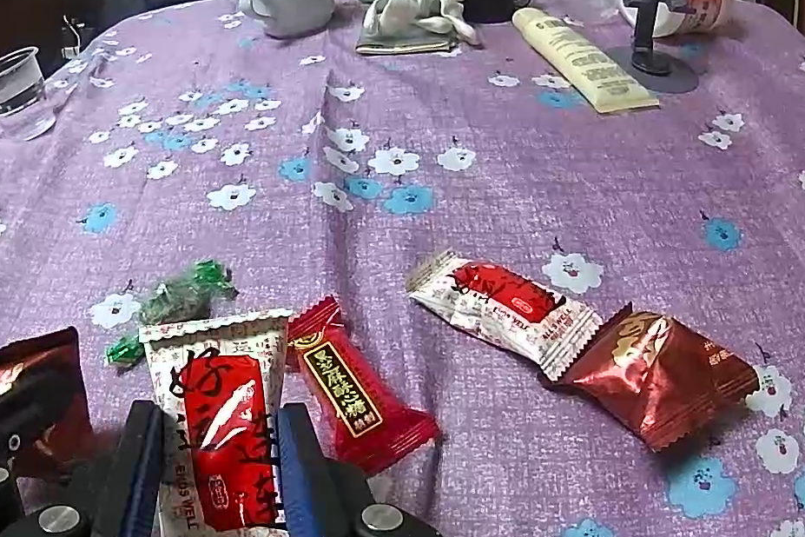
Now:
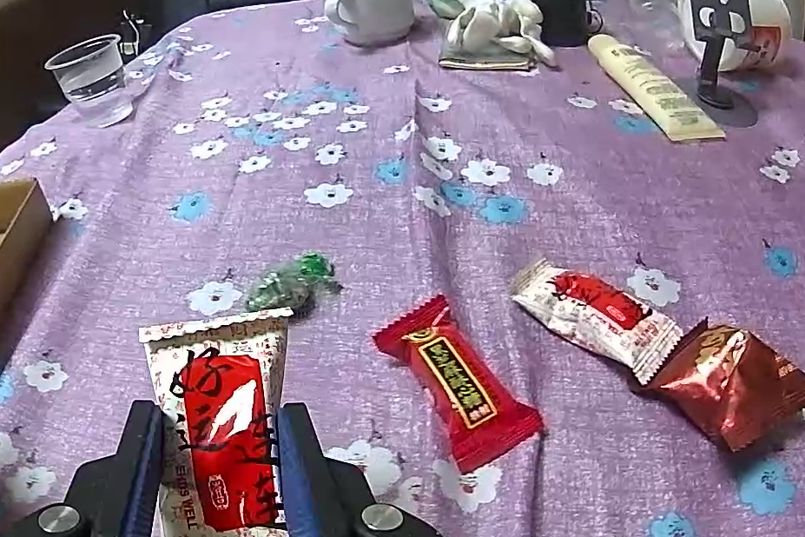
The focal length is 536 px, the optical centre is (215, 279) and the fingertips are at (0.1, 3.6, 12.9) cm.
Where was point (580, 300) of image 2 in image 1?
[482, 293]
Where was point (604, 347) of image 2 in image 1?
[510, 342]
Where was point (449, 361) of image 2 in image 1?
[333, 367]
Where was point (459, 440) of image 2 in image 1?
[344, 451]
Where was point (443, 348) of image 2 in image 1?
[327, 354]
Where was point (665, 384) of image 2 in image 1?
[579, 379]
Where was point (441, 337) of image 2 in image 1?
[326, 342]
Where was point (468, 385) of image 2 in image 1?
[353, 392]
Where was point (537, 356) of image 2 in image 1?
[438, 354]
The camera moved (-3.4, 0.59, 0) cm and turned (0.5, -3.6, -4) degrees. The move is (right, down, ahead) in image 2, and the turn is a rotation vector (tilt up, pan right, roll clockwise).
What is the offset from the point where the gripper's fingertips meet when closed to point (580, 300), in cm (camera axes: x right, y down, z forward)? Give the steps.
Same point in image 1: (482, 293)
Lens distortion: too large to triangulate
Depth by eye ≈ 17.5 cm
Right of the camera ≈ 14.4 cm
Down from the camera ≈ 0.8 cm
From the fingertips = (right, down, depth) − fingertips = (14.4, 0.8, 17.5) − (0.1, 3.6, 12.9) = (14.3, -2.8, 4.6) cm
Would the fingertips close on that exact spot? no
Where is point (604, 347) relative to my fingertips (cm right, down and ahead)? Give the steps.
Same point in image 1: (510, 342)
Lens distortion: too large to triangulate
Depth by eye ≈ 16.1 cm
Right of the camera ≈ 14.6 cm
Down from the camera ≈ 2.5 cm
From the fingertips = (right, down, depth) − fingertips = (14.6, 2.5, 16.1) − (0.1, 3.6, 12.9) = (14.5, -1.1, 3.2) cm
Would the fingertips close on that exact spot? no
